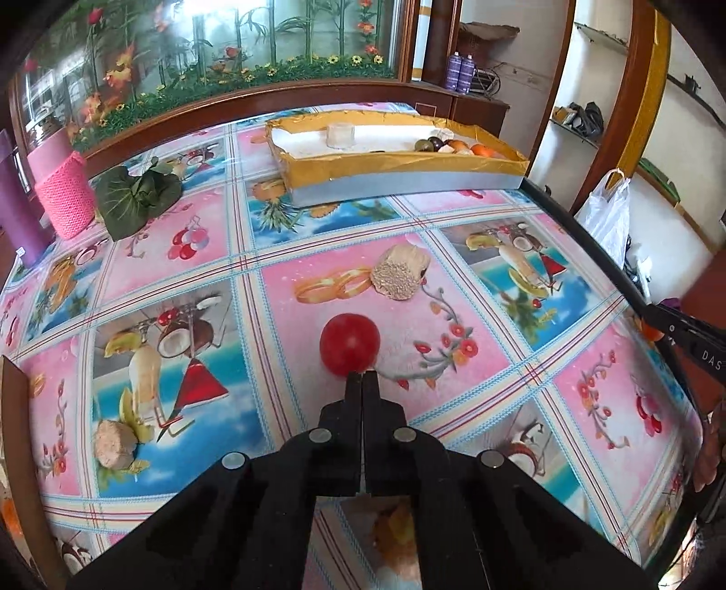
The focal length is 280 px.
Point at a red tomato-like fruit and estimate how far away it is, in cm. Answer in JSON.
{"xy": [349, 339], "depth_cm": 13.1}
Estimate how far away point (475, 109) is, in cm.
106.9
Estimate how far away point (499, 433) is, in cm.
12.7
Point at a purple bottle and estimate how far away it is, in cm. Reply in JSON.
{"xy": [459, 85], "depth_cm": 98.6}
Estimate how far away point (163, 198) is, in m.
0.234
